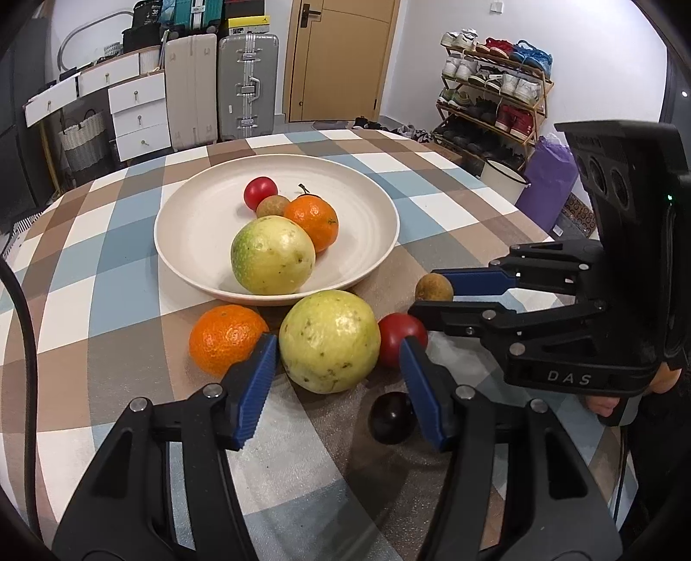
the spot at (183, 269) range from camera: 15.6 cm
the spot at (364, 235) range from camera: 22.0 cm
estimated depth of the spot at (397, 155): 39.1 cm
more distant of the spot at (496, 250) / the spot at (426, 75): The spot at (426, 75)
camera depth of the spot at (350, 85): 188.9 cm
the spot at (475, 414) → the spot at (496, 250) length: 23.2 cm
